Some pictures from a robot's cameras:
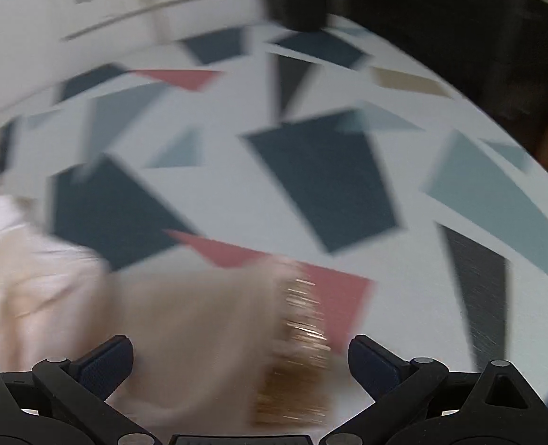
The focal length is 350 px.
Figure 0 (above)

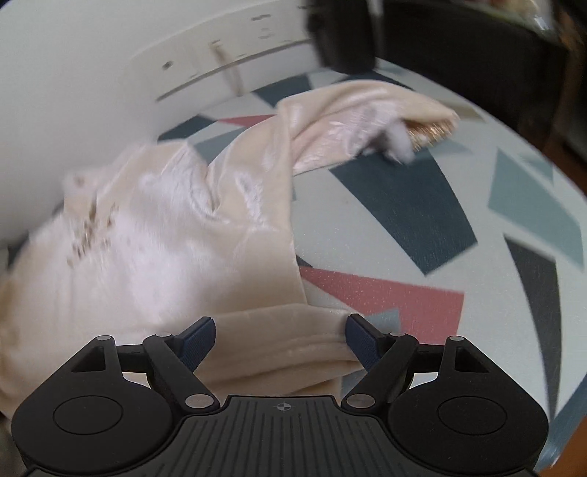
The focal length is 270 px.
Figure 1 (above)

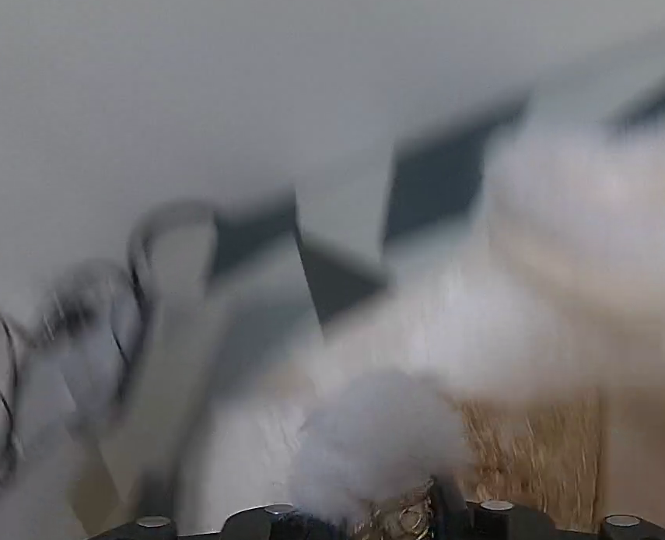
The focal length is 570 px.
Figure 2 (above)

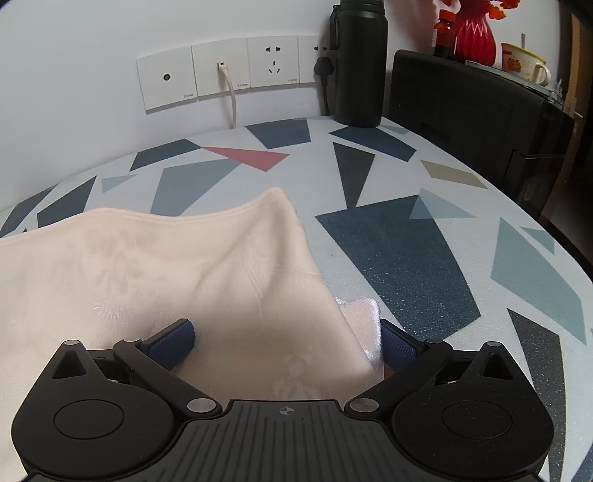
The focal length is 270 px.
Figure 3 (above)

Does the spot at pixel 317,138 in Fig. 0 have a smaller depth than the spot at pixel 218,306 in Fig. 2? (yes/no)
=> Yes
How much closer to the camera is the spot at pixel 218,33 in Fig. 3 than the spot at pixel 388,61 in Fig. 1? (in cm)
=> 8.8 centimetres
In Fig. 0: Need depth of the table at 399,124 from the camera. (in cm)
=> Around 31.1 centimetres
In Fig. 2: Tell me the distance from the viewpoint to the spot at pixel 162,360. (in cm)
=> Around 44.2 centimetres
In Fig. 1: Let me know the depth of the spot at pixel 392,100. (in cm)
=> Around 22.1 centimetres
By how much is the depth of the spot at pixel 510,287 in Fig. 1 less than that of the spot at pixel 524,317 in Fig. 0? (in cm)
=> 3.0 centimetres
